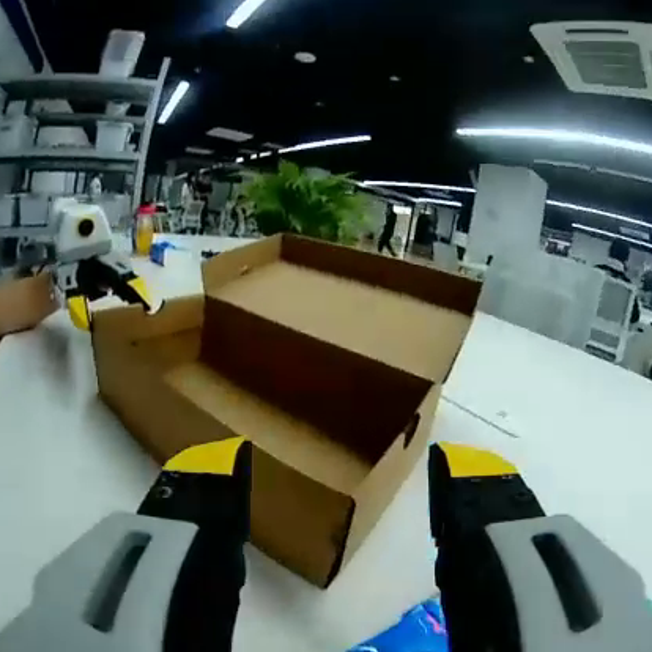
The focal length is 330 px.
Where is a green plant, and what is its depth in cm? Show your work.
Pixel: (295, 202)
Edges: (244, 193), (365, 208)
Apparent size = sqrt((365 - 244)^2 + (208 - 193)^2) = 122 px
True size: about 32.6 cm
Depth = focal length * true size / apparent size = 330 * 32.6 / 122 = 88.2 cm
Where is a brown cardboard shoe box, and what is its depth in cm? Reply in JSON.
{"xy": [312, 348], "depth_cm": 30.5}
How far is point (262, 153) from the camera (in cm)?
523.5
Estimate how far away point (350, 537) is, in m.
0.134
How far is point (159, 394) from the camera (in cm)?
19.6
